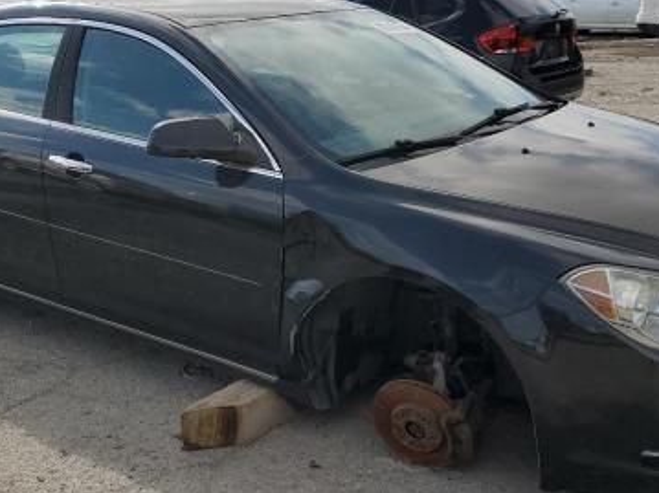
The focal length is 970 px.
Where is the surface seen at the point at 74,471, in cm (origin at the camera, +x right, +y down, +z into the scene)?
(-93, 82, 352)

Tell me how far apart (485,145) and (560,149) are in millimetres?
277

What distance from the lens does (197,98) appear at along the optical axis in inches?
146

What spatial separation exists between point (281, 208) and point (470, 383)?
911 millimetres

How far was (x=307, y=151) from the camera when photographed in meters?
3.42

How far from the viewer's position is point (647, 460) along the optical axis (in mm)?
2874

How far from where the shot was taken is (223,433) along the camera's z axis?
361 centimetres

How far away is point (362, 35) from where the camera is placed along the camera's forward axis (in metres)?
4.37

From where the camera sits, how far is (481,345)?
136 inches

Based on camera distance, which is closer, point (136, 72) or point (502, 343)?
point (502, 343)

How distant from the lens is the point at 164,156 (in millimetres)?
3643

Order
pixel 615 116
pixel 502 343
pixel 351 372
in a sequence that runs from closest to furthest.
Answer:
pixel 502 343 < pixel 351 372 < pixel 615 116

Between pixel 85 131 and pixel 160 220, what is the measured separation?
0.60m

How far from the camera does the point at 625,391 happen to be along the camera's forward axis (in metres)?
2.83

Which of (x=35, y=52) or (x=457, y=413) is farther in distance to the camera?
(x=35, y=52)

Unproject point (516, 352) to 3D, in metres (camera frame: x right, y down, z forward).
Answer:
(0.57, 0.32, 2.95)

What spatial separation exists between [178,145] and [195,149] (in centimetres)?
6

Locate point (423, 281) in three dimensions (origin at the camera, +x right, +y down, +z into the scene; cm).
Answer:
(30, 11, 309)

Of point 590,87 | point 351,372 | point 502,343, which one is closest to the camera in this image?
point 502,343

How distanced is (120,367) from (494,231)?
6.89ft

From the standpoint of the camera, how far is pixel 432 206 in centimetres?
315

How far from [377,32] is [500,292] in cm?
192
